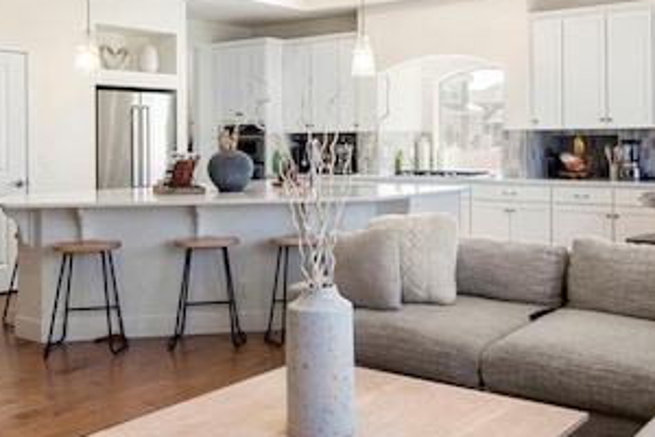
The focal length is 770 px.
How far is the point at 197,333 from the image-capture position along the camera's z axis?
5.22 m

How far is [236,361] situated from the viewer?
4553mm

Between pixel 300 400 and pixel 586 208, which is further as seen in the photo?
pixel 586 208

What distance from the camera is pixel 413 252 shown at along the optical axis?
3762 mm

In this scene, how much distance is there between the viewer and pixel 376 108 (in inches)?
314

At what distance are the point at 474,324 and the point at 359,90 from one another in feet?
16.4

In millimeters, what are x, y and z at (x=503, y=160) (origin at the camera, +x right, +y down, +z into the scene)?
(1667, -548, 7149)

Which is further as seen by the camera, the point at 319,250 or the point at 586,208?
the point at 586,208

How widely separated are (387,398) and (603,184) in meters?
4.13

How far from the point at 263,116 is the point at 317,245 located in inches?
248

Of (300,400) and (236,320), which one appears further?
(236,320)

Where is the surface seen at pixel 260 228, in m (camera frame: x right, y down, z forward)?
(-0.43, 0.05, 5.28)

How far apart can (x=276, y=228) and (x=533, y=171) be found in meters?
2.85

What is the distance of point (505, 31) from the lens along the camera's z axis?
6.79 m

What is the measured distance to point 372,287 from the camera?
11.9 ft

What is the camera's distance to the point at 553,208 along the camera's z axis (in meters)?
6.38

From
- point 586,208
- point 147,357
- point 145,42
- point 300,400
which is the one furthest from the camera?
point 145,42

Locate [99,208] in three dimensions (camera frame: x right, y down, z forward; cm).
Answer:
(-138, -8, 489)

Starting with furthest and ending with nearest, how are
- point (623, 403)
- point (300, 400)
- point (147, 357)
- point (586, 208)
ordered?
point (586, 208) → point (147, 357) → point (623, 403) → point (300, 400)

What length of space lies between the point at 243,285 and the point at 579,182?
289cm

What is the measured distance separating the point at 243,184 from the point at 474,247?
2137 mm

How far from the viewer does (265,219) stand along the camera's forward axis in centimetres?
528

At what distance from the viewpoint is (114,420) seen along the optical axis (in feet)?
12.0
